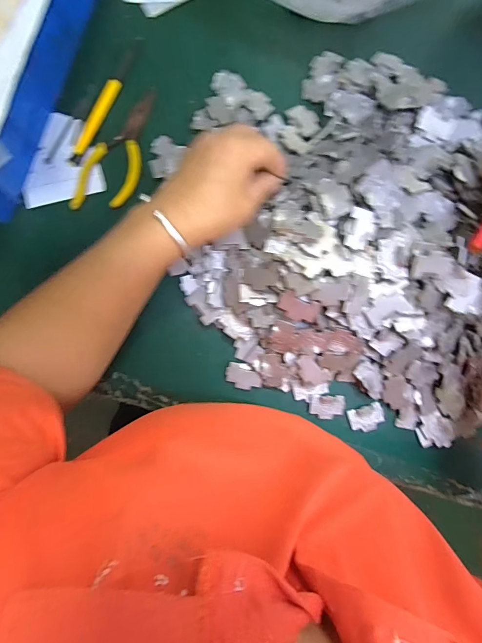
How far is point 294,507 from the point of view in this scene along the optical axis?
21.1 cm

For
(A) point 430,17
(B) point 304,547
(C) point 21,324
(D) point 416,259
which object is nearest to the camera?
(B) point 304,547

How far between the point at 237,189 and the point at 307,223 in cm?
8.2

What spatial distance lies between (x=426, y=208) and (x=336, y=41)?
0.212m

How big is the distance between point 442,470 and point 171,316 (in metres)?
0.324

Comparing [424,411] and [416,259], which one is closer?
[416,259]

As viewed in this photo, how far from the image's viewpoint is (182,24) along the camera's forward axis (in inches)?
14.75

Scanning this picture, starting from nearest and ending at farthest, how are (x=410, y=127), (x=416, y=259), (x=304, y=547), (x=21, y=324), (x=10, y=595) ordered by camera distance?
(x=10, y=595)
(x=304, y=547)
(x=21, y=324)
(x=416, y=259)
(x=410, y=127)

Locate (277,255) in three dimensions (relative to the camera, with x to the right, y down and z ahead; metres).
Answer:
(0.033, -0.059, 0.324)

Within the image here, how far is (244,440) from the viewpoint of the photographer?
0.254 m

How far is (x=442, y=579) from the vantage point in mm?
206

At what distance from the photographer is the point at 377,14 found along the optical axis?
38.7cm

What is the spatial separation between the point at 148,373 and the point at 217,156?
0.215 m

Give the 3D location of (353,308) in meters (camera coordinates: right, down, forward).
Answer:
(0.099, -0.011, 0.318)

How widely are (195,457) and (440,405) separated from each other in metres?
0.280

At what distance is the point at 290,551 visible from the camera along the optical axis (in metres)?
0.182

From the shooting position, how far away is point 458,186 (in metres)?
0.345

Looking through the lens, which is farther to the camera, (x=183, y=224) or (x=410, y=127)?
(x=410, y=127)

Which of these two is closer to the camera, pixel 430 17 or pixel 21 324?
pixel 21 324

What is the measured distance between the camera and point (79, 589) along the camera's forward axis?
125 mm

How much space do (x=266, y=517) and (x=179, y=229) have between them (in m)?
0.195

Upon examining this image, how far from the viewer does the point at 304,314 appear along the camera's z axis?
333 millimetres

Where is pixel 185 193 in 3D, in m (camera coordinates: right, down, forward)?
(-0.040, -0.092, 0.261)
